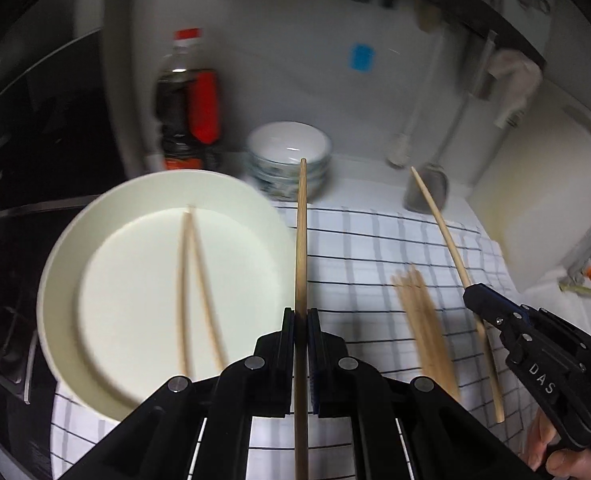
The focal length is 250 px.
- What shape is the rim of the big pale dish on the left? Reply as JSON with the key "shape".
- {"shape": "round"}
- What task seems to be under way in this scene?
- Grippers seem to be picking up and sorting chopsticks on a kitchen counter.
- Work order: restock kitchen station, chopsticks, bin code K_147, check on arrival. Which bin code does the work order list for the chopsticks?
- Bin code K_147
- How far does the camera sit from the soy sauce bottle @ (188, 105)?
- about 253 millimetres
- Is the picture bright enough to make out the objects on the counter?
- Yes, the counter is lit well enough to see the objects clearly.
- How far is the soy sauce bottle @ (188, 105) located from the spot @ (439, 184)?
- about 413 millimetres
- What's the distance to the surface at (361, 87) from the camera position?
- about 330 millimetres
